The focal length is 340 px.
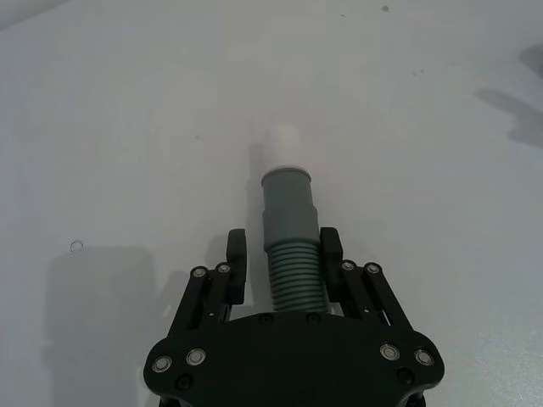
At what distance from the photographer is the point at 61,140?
0.553 ft

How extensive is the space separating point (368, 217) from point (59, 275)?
14.0 cm

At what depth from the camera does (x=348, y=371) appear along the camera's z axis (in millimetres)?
80

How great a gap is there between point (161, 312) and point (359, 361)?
0.087 m

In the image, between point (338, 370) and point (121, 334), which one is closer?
point (338, 370)

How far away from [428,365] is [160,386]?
0.071m

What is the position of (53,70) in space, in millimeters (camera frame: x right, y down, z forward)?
(-123, -76, 187)

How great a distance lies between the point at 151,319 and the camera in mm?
136

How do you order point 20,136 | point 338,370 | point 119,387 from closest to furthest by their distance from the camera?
point 338,370 < point 119,387 < point 20,136

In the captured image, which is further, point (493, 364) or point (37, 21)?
point (37, 21)

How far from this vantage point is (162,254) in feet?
0.484

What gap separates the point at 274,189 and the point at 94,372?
0.103 metres

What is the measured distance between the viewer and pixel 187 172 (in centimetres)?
16.3

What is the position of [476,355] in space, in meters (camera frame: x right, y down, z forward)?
(0.084, 0.061, 0.134)

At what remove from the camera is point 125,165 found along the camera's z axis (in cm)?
16.4

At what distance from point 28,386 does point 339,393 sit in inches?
4.72

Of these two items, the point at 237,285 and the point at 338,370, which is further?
the point at 237,285

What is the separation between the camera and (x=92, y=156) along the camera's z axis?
16.5cm

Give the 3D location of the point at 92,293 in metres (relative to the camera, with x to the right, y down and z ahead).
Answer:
(-0.075, 0.037, 0.139)

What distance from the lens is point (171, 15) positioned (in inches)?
8.05

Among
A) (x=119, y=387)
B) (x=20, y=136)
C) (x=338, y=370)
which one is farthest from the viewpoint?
(x=20, y=136)

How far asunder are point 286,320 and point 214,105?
125 millimetres

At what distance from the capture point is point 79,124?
172 mm
